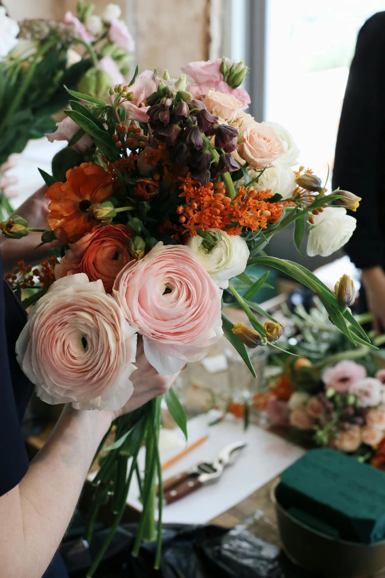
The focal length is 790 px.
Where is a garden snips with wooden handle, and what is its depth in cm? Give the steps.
Location: (200, 474)
Endpoints: (163, 497), (245, 445)
Size in the image = sqrt((245 - 163)^2 + (497 - 445)^2) = 97 px
Real size ≈ 13.5 cm
Distance = focal length * real size / size in the image = 790 * 13.5 / 97 = 109.9 cm
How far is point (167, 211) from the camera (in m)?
0.750
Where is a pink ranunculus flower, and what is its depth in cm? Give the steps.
Location: (78, 347)
Endpoints: (58, 281), (99, 409)
Size in the image = sqrt((99 - 58)^2 + (409 - 281)^2) = 134 px
Real size ≈ 11.7 cm
Distance = focal length * real size / size in the image = 790 * 11.7 / 134 = 69.0 cm
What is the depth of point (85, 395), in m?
0.693
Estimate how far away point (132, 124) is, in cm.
72.7
